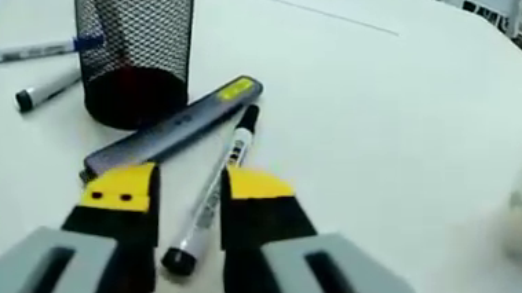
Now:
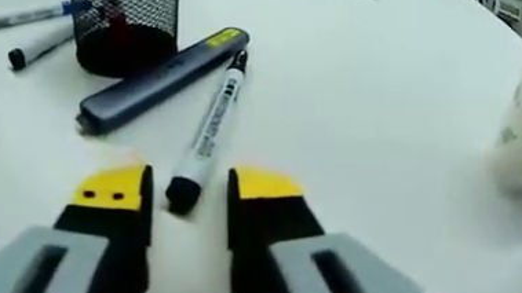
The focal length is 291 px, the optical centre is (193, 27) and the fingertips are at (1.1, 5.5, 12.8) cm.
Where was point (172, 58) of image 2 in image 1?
[181, 112]
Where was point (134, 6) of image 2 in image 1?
[141, 57]
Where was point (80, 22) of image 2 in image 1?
[87, 67]
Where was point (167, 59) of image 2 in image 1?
[175, 113]
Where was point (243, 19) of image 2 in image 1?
[258, 56]
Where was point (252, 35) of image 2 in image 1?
[265, 83]
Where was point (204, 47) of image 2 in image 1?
[215, 100]
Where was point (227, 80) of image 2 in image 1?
[235, 142]
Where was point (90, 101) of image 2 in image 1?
[94, 157]
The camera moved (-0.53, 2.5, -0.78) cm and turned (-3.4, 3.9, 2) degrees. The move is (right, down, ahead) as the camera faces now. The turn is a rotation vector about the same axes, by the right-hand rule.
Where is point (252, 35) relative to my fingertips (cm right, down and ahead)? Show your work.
In image 1: (265, 83)
Lens distortion: too large to triangulate
Depth ≈ 26.9 cm
Right of the camera ≈ 5.6 cm
Down from the camera ≈ 0.7 cm
Offset = (right, down, depth) − fingertips = (5.6, 0.7, 26.9) − (1.1, 5.5, 12.8) = (4.5, -4.8, 14.1) cm
If I closed now, would that point be between the fingertips? no
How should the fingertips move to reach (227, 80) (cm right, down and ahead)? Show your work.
In image 1: (235, 142)
Lens distortion: too large to triangulate
Depth ≈ 17.8 cm
Right of the camera = (x − centre x) × depth ÷ focal length = (227 − 193) × 17.8 ÷ 291 = 2.1 cm
Down from the camera = (y − centre y) × depth ÷ focal length = (80 − 27) × 17.8 ÷ 291 = 3.2 cm
Offset = (right, down, depth) − fingertips = (2.1, 3.2, 17.8) − (1.1, 5.5, 12.8) = (1.0, -2.3, 5.0) cm
If I closed now, would that point be between the fingertips? no
